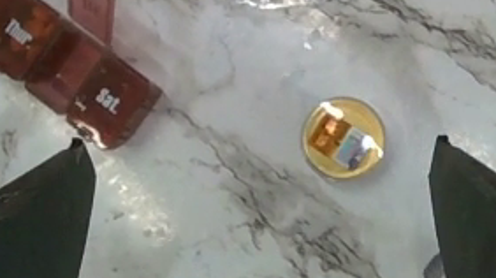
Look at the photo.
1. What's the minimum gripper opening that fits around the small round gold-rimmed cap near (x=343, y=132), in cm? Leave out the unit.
3.7
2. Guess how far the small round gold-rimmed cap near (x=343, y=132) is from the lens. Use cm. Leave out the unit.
31.7
